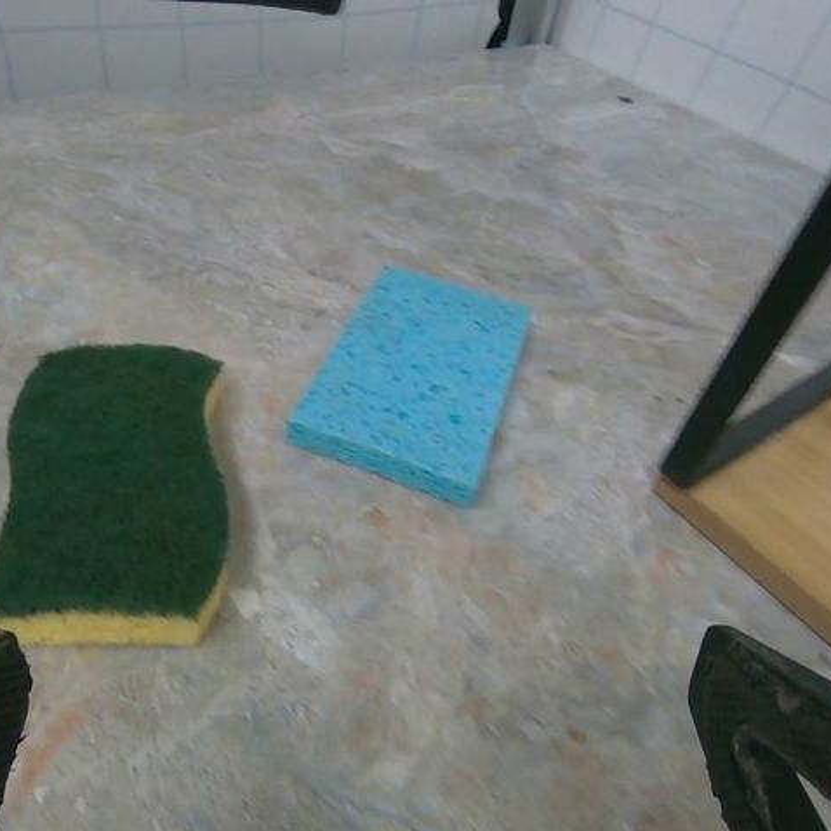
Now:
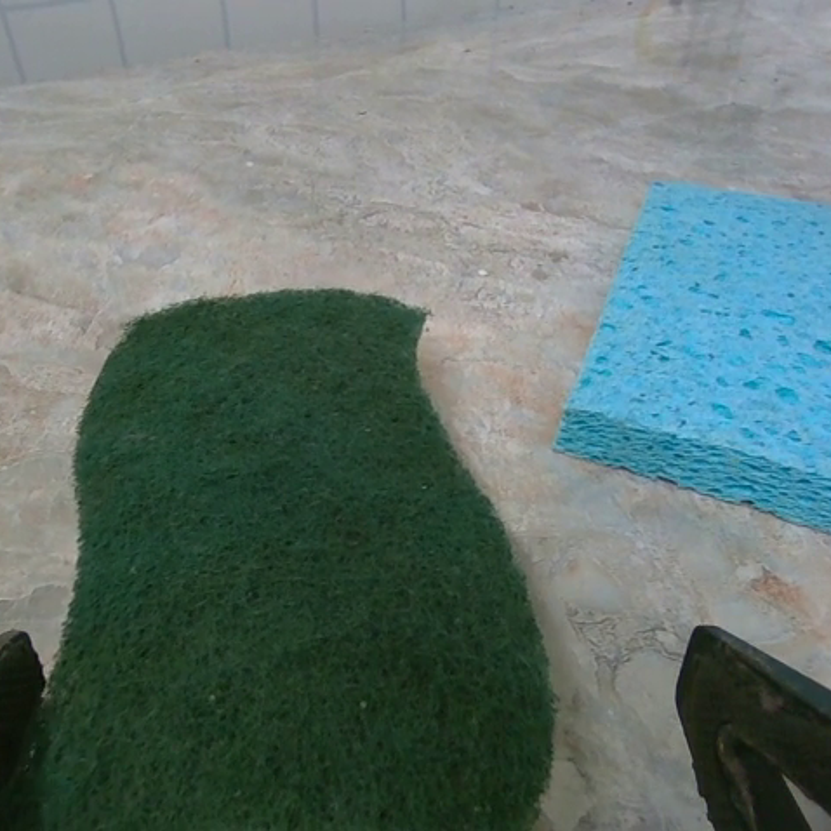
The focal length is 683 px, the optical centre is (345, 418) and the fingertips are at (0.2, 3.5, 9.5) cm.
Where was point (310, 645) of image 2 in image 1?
[118, 534]
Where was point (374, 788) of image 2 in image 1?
[134, 588]
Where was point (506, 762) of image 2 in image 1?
[193, 583]
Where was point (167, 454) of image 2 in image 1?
[58, 441]
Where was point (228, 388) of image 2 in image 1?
[96, 405]
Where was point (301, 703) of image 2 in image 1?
[109, 556]
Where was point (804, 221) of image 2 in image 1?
[461, 303]
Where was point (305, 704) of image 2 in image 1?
[110, 557]
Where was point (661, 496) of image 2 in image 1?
[335, 468]
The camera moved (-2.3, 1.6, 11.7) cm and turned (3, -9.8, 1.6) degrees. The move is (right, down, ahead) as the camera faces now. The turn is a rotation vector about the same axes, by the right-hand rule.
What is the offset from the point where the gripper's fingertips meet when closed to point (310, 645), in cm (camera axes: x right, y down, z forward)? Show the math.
Same point in image 1: (118, 534)
Lens distortion: small
With the camera's turn undone = (118, 534) rotated by (-3, 9.8, -1.6) degrees = (244, 570)
Parallax in y = 570 − 645 = -75 px
Pixels from centre = 570 − 418 = 152 px
Depth = (focal length × move down − pixels from centre × move ahead) / parallax = (683 × 1.6 − 152 × 11.7) / (-75) = (1092.8 − 1778.4) / (-75) = -685.6 / (-75) = 9.1 cm
Right of the camera = (x − centre x) × depth / focal length = (310 − 345) × 9.1 / 683 = -0.5 cm
Down from the camera = (y − centre y) × depth / focal length = (645 − 418) × 9.1 / 683 = 3.0 cm
Offset = (right, down, depth) − fingertips = (-0.5, 3.0, 9.1) − (0.2, 3.5, 9.5) = (-0.7, -0.5, -0.4) cm
Would closing now pinch that exact spot? yes
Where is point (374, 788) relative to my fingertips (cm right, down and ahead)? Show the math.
Same point in image 1: (134, 588)
Lens distortion: small
With the camera's turn undone = (134, 588) rotated by (-3, 9.8, -1.6) degrees = (260, 624)
Parallax in y = 624 − 788 = -164 px
Pixels from centre = 624 − 418 = 206 px
Depth = (focal length × move down − pixels from centre × move ahead) / parallax = (683 × 1.6 − 206 × 11.7) / (-164) = (1092.8 − 2410.2) / (-164) = -1317.4 / (-164) = 8.0 cm
Right of the camera = (x − centre x) × depth / focal length = (374 − 345) × 8.0 / 683 = 0.3 cm
Down from the camera = (y − centre y) × depth / focal length = (788 − 418) × 8.0 / 683 = 4.3 cm
Offset = (right, down, depth) − fingertips = (0.3, 4.3, 8.0) − (0.2, 3.5, 9.5) = (0.1, 0.8, -1.5) cm
Would closing now pinch that exact spot? yes
